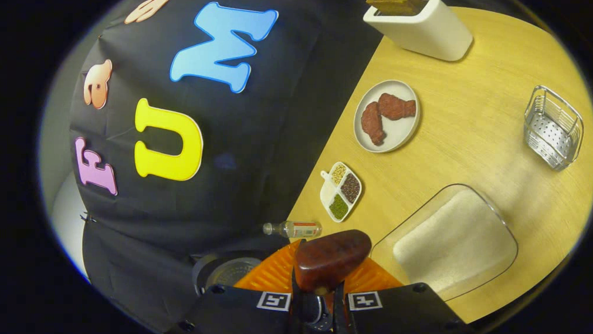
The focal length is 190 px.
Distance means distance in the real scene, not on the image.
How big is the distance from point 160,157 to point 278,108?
0.531 meters

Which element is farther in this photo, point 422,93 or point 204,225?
point 204,225

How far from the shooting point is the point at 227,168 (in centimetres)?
71.5

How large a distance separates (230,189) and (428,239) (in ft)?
2.380

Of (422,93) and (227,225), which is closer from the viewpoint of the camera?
(422,93)

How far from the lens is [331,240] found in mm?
85

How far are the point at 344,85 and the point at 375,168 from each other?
437 mm

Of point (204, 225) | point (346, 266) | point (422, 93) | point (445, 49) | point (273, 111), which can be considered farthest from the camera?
point (204, 225)

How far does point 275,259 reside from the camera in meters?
0.111

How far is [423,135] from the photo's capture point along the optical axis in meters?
0.335

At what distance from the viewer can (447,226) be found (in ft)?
0.748

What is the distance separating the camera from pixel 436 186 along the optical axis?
0.942 ft

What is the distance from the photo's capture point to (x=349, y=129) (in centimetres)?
58.9

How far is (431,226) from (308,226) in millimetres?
416

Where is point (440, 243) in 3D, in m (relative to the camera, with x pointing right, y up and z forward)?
(0.246, -0.158, 0.228)

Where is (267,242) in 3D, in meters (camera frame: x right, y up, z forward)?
(-0.170, -0.470, 0.945)

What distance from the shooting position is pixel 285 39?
0.535 meters

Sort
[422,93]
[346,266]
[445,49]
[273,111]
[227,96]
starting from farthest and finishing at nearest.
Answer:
[273,111] → [227,96] → [422,93] → [445,49] → [346,266]

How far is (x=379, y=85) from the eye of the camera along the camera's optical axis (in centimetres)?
44.4

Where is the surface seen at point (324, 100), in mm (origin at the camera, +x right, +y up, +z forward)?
(104, 296, 689)

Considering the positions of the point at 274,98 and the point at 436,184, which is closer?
the point at 436,184

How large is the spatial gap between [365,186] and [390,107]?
251 mm

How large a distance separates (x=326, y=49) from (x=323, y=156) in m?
0.490
